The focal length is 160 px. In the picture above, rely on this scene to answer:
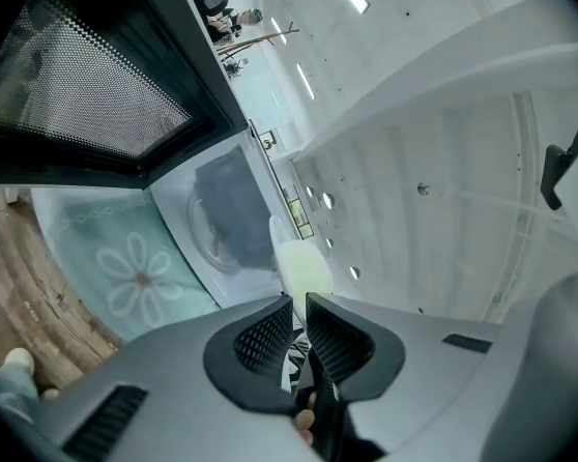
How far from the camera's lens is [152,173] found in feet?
0.67

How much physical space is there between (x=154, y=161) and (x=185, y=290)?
0.24 m

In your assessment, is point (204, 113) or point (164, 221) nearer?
point (204, 113)

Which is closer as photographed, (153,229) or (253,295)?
(153,229)

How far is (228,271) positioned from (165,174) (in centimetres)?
26.1

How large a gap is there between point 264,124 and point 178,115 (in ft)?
16.35

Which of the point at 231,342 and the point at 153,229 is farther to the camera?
the point at 153,229

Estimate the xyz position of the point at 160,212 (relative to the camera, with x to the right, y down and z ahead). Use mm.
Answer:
(-271, -34, 276)

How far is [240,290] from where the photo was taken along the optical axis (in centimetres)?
34.3

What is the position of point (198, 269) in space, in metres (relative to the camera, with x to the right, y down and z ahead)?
(-0.191, 0.084, 0.304)

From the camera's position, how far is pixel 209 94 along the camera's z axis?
0.388ft

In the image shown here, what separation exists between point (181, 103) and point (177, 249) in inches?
11.04

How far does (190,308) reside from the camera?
267 mm

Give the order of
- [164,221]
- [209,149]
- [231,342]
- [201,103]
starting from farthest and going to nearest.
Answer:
[164,221]
[209,149]
[201,103]
[231,342]

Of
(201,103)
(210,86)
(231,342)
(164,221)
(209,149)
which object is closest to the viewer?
(231,342)

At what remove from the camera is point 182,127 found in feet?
0.54

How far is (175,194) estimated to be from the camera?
0.26 m

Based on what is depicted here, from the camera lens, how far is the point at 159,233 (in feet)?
0.86

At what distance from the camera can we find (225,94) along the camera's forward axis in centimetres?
12.8

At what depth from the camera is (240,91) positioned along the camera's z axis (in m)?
3.37

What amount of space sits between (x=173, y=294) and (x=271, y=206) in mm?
244

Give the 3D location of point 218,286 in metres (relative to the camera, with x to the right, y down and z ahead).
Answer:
(-0.156, 0.123, 0.322)

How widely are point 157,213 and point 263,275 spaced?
0.886 feet
